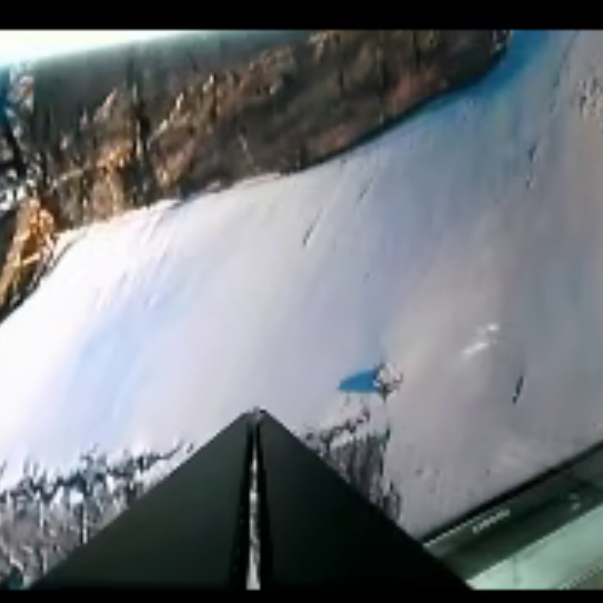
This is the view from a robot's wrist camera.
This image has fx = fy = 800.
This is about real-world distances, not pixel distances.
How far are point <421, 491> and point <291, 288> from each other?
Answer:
151 mm.
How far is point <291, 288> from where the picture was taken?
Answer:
405 mm.
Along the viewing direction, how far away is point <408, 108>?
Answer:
427 mm.
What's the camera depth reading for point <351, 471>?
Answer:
438 mm.
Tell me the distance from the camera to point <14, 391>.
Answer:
343 mm.
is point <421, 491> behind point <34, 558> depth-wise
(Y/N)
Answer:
Y.
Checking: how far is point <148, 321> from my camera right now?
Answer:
370 mm.
